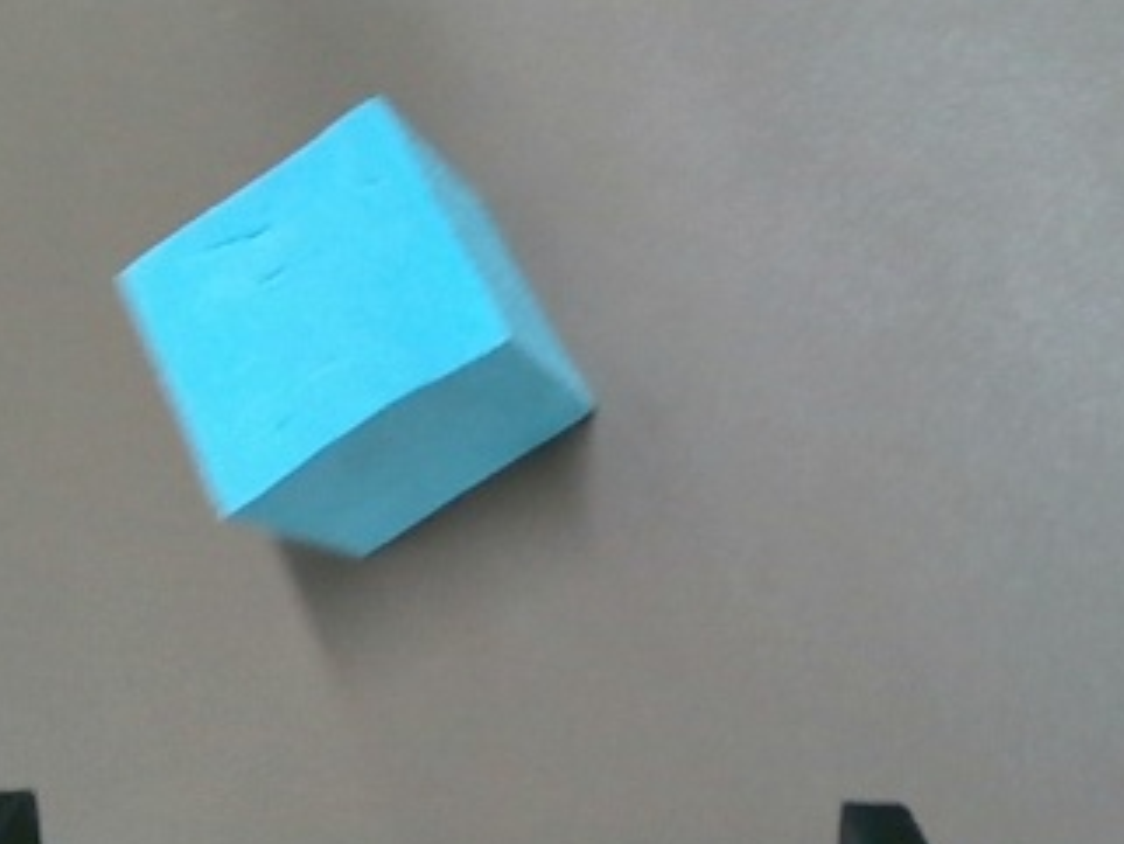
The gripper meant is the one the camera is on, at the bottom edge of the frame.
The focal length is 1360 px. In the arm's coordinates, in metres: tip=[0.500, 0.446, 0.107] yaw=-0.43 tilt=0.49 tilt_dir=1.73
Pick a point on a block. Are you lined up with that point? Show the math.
Block: at (358, 351)
Spot straight below the gripper: (650, 788)
Gap right in the picture: about -0.040 m
Gap up in the picture: about 0.080 m
Picture right, in the arm's axes = (cos(yaw), sin(yaw)) = (cos(-0.43), sin(-0.43)) = (0.909, -0.417)
Picture up, in the arm's axes = (-sin(yaw), cos(yaw)) = (0.417, 0.909)
Move = gap right * picture right + gap up * picture up = -0.040 * (0.909, -0.417) + 0.080 * (0.417, 0.909) = (-0.003, 0.089) m
New position = tip + move = (0.500, 0.446) + (-0.003, 0.089) = (0.497, 0.535) m
Distance to move = sqrt((-0.003)^2 + 0.089^2) = 0.089 m
Lined up (within 0.02 m)? 0.089 >= 0.02, so no
